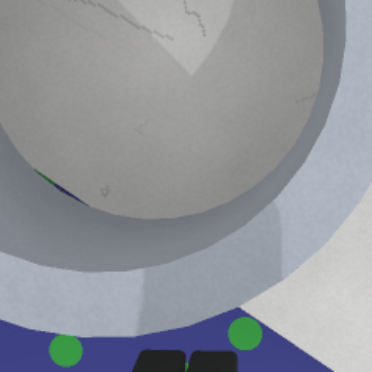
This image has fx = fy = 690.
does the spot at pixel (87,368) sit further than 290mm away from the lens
No
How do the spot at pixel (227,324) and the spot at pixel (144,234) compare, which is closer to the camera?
The spot at pixel (144,234)
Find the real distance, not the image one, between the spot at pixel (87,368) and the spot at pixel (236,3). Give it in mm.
90mm
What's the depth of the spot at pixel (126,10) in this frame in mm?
151mm
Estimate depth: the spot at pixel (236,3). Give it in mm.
148mm
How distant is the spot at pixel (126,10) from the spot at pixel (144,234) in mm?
50mm
